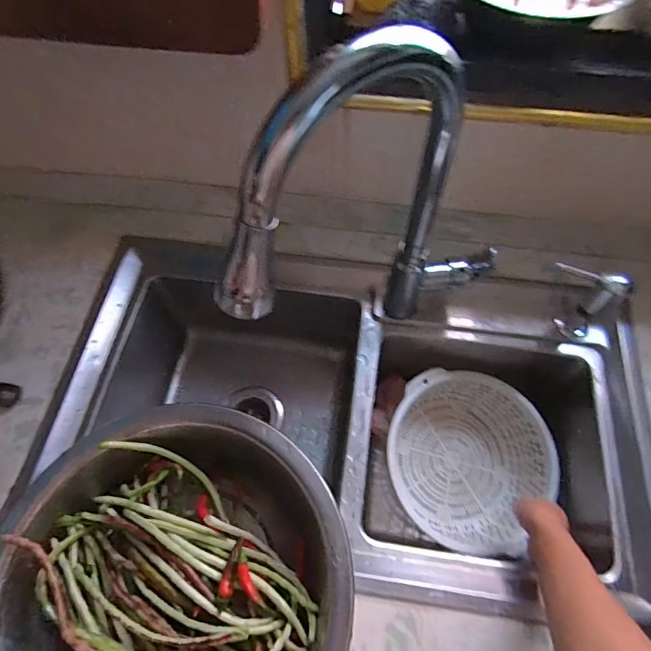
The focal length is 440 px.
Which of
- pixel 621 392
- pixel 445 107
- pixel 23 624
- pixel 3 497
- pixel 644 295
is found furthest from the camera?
pixel 644 295

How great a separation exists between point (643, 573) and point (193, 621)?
18.79 inches

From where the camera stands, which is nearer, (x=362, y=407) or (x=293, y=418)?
(x=362, y=407)

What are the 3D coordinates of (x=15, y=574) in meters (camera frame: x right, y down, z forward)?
(-0.281, 0.226, 0.396)

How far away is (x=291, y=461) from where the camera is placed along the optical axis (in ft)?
1.42

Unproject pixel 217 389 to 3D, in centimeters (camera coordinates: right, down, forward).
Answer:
(-19.1, 11.4, 77.4)

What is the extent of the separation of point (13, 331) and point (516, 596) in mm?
702

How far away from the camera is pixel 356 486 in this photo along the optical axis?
533 mm

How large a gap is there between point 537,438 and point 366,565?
1.083 ft

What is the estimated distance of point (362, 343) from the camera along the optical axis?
610 mm

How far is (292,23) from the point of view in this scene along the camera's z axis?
1.396 ft

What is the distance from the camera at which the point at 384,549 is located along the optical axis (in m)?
0.50

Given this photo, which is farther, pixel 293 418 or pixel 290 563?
pixel 293 418

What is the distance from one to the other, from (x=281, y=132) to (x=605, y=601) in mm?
429

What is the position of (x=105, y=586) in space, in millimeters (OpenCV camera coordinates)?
(-216, 257, 431)

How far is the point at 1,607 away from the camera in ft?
1.26

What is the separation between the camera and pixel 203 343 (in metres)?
0.78

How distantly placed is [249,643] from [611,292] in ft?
1.81

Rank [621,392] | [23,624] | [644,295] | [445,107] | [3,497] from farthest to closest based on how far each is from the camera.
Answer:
[644,295] > [621,392] > [3,497] > [23,624] > [445,107]

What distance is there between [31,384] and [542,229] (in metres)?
0.71

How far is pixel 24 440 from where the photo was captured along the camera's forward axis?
539 millimetres

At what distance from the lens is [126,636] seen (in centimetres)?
41.9

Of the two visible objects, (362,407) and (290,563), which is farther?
(362,407)
